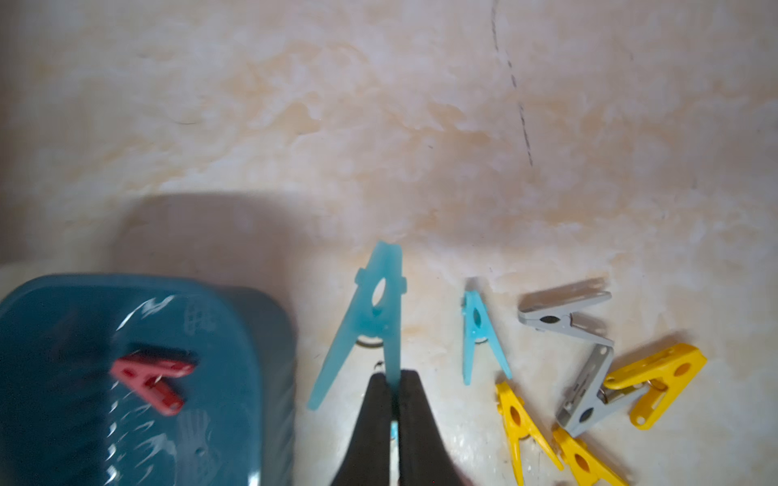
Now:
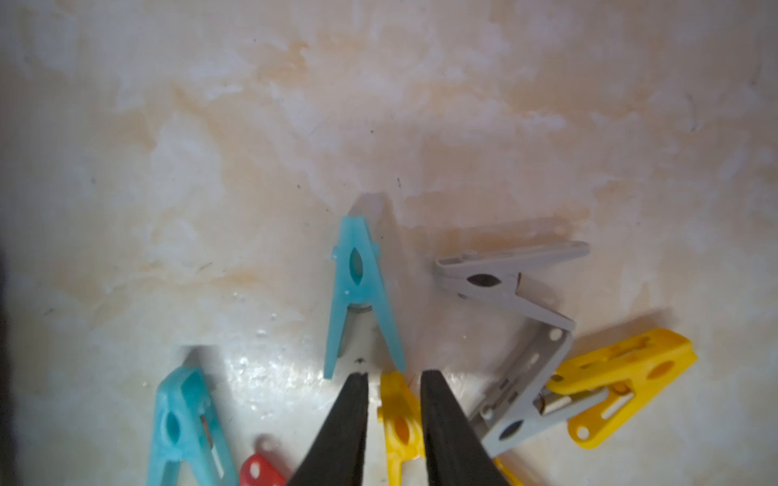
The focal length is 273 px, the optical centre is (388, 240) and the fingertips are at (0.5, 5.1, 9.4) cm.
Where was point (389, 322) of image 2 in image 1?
[498, 349]
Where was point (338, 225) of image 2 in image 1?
[461, 296]
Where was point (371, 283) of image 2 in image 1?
[486, 327]
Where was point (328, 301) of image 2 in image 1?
[460, 340]
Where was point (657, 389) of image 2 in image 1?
[683, 383]
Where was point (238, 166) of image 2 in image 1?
[407, 271]
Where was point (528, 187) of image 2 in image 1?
[566, 263]
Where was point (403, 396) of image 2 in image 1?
[513, 395]
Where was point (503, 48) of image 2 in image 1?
[537, 194]
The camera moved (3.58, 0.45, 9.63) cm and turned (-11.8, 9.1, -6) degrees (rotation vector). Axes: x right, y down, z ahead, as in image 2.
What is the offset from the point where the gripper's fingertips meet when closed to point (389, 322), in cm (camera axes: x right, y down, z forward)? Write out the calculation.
In image 1: (498, 349)
Lens distortion: small
With the camera's turn undone = (498, 349) rotated by (11.8, -9.1, 6) degrees = (438, 292)
Parallax in x = 438 - 389 = 49 px
Pixels from centre = 438 - 388 = 50 px
Depth = (focal length * move right - pixels from centre * move ahead) / parallax = (273 * 3.58 - 50 * 9.63) / 49 = (977.34 - 481.5) / 49 = 495.84 / 49 = 10.1 cm
Right of the camera ~ 0.0 cm
Down from the camera ~ 2.8 cm
Offset = (right, down, depth) - fingertips = (0.0, 2.8, 10.1) - (0.5, 5.1, 9.4) = (-0.5, -2.3, 0.7) cm
Between the fingers? no
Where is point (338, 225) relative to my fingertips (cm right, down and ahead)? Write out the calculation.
In image 1: (461, 296)
Lens distortion: small
With the camera's turn undone = (461, 296) rotated by (11.8, -9.1, 6) degrees = (412, 243)
Parallax in x = 412 - 338 = 74 px
Pixels from centre = 412 - 388 = 24 px
Depth = (focal length * move right - pixels from centre * move ahead) / parallax = (273 * 3.58 - 24 * 9.63) / 74 = (977.34 - 231.12) / 74 = 746.22 / 74 = 10.1 cm
Right of the camera = (x - centre x) * depth / focal length = (338 - 388) * 10.1 / 273 = -1.8 cm
Down from the camera = (y - centre y) * depth / focal length = (225 - 240) * 10.1 / 273 = -0.6 cm
Offset = (right, down, depth) - fingertips = (-1.8, -0.6, 10.1) - (0.5, 5.1, 9.4) = (-2.3, -5.7, 0.7) cm
Between the fingers? no
